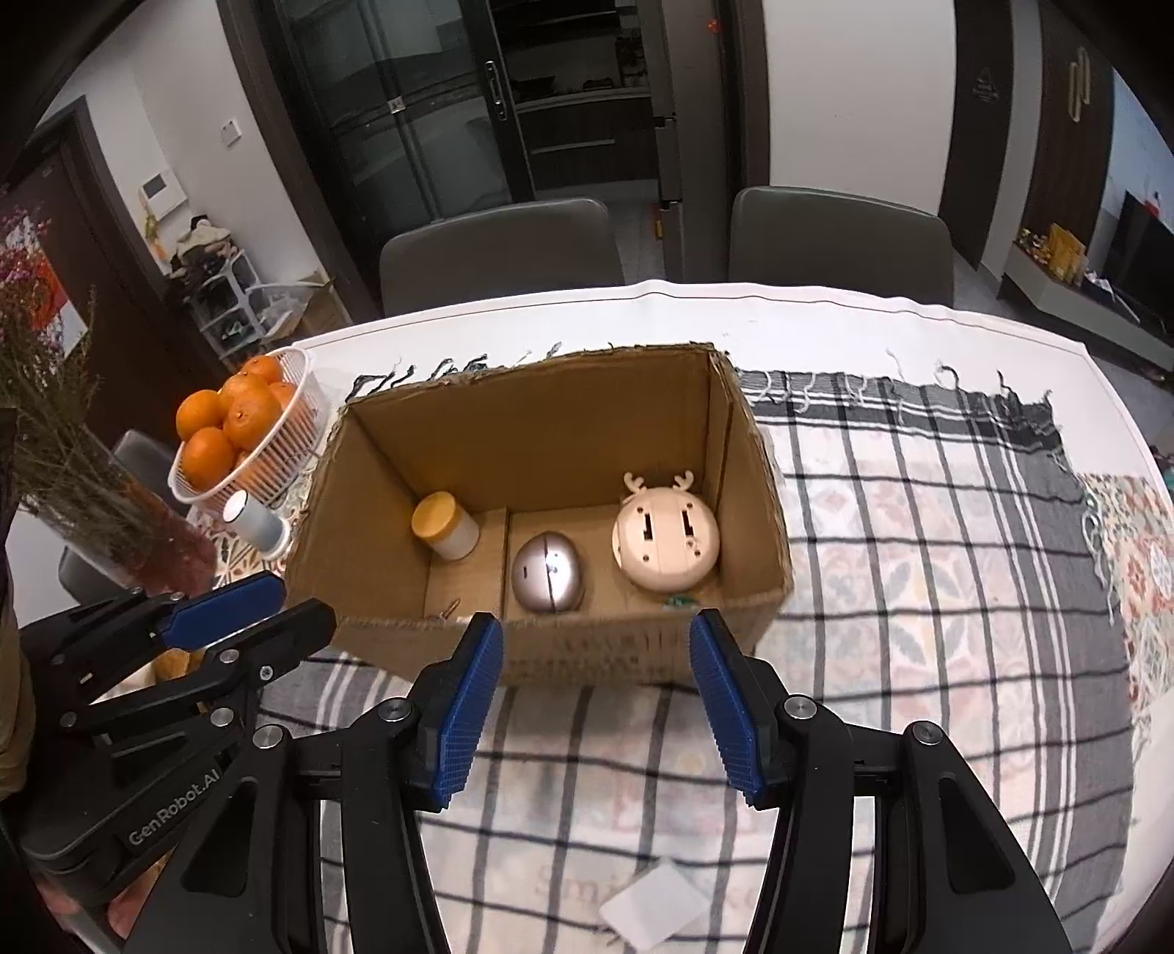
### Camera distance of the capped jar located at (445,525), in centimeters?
31.2 cm from the camera.

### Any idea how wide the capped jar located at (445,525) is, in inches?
I'd estimate 1.5 in.

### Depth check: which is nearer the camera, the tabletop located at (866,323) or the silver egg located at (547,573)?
That's the silver egg.

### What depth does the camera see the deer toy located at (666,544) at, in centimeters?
28.3 cm or so.

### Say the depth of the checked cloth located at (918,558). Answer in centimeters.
Its depth is about 29.1 cm.

